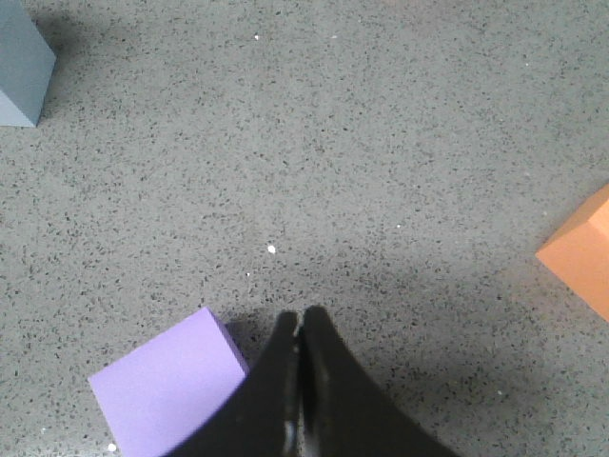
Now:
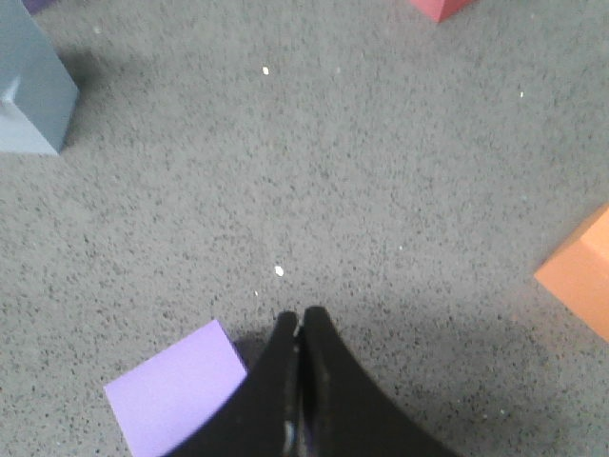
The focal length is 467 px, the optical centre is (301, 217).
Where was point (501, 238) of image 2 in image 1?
[503, 216]
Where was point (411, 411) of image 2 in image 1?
[408, 395]
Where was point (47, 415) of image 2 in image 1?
[31, 400]
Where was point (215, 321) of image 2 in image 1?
[205, 307]
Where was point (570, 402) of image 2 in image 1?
[568, 382]
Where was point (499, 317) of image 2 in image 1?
[498, 297]
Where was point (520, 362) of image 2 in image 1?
[520, 342]
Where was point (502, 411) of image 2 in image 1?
[500, 392]
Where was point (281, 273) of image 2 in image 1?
[274, 253]
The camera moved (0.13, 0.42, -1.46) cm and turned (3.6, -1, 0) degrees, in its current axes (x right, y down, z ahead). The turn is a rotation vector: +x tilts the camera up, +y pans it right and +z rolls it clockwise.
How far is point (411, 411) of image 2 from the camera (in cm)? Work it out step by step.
Match in image 1: (408, 395)
Lens distortion: small
Without the rotation = (408, 395) rotated by (-3.6, 1, 0) degrees = (420, 430)
Disparity in y = 430 - 411 = 19 px
Pixels from centre = 430 - 217 = 213 px
Depth = (focal length · move down - pixels from centre · move ahead) / disparity = (467 · 0.42 - 213 · (-1.46)) / 19 = (196.14 - (-310.98)) / 19 = 507.12 / 19 = 26.7 cm
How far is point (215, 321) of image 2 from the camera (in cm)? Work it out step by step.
Match in image 1: (205, 307)
Lens distortion: small
Without the rotation = (205, 307) rotated by (-3.6, 1, 0) degrees = (212, 337)
Disparity in y = 337 - 321 = 16 px
Pixels from centre = 337 - 217 = 120 px
Depth = (focal length · move down - pixels from centre · move ahead) / disparity = (467 · 0.42 - 120 · (-1.46)) / 16 = (196.14 - (-175.2)) / 16 = 371.34 / 16 = 23.2 cm
